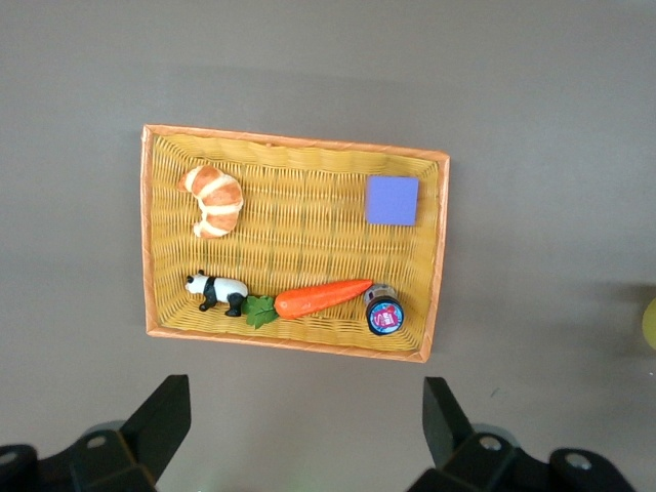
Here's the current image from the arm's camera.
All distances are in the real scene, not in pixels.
[INFO] straight-line distance the point at x=554, y=204 to the point at x=332, y=375: 42 cm
[INFO] camera depth of the point at x=408, y=180: 51 cm
[INFO] the point at x=82, y=63/the point at x=633, y=466 farther from lens: The point at x=633, y=466
[INFO] camera-to-point at x=306, y=415 distance: 64 cm
[INFO] viewer distance to the point at x=332, y=375: 62 cm
